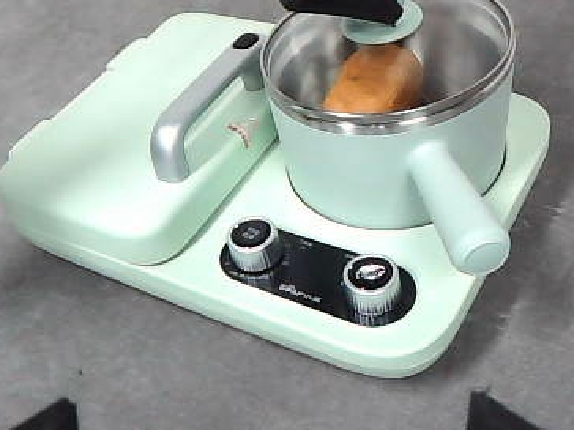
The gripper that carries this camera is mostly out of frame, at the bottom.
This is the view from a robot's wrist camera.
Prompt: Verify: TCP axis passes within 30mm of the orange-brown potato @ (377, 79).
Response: no

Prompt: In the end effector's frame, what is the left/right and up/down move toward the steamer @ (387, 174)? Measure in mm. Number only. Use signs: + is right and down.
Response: 69, 40

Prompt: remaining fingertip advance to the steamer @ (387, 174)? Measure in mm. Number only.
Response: 310

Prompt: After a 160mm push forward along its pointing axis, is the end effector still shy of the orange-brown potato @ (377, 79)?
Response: yes

